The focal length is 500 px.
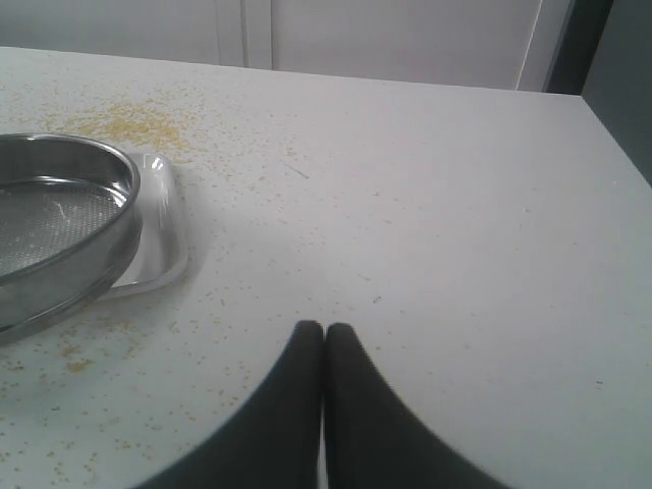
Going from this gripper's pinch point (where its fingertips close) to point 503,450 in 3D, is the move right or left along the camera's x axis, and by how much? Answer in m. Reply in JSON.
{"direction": "right", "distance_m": 0.097}

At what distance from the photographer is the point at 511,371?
1.030 ft

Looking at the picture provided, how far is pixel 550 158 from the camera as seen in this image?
53.3cm

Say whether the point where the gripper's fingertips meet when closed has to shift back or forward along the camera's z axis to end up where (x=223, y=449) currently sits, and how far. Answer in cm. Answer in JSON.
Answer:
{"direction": "back", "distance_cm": 5.3}

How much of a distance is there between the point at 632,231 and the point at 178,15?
886 mm

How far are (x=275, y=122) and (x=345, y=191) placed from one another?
0.16 m

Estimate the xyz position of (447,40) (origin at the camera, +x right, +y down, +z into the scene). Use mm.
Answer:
(239, -355, 982)

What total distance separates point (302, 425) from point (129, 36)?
110.0cm

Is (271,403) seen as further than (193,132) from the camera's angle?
No

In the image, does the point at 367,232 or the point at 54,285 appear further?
the point at 367,232

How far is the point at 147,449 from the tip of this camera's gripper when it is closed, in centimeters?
19.3

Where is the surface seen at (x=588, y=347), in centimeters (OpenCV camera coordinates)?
(17.2, 8.2, 33.1)

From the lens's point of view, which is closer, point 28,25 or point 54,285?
point 54,285

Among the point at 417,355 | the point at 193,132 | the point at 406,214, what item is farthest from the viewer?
the point at 193,132

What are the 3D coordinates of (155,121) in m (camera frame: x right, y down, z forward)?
(-0.189, -0.114, 0.566)

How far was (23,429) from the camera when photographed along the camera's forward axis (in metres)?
0.27

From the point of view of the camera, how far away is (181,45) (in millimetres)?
1025

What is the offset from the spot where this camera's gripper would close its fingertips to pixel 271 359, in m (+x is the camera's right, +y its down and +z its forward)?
(-0.033, 0.053, 0.194)

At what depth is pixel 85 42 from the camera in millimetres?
1034

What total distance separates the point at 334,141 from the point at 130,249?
0.26m

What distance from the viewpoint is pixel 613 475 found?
264 millimetres

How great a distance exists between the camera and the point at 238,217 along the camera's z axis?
429mm

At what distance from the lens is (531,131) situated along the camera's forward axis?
58.1 cm

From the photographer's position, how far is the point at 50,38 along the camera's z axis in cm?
103.5

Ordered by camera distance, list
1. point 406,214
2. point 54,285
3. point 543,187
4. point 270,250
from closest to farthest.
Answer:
point 54,285 → point 270,250 → point 406,214 → point 543,187

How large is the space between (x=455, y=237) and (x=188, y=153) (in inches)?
10.94
